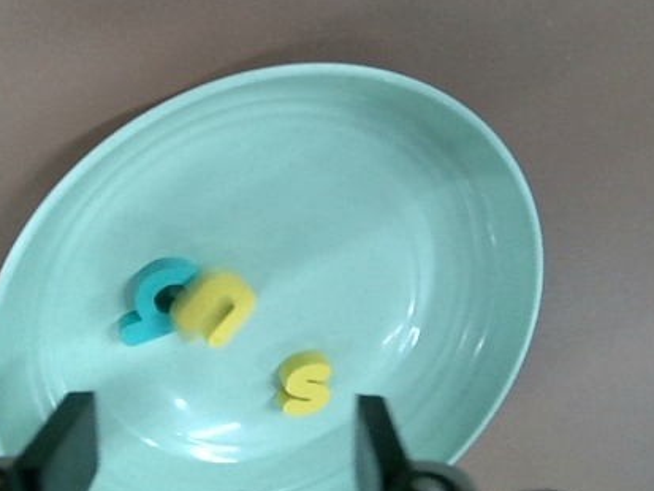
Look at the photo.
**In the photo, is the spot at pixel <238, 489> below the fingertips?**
yes

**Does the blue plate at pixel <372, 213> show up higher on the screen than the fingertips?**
yes

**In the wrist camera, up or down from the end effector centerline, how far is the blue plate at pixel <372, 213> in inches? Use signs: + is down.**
-2

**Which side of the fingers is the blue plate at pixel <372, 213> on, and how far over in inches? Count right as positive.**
2

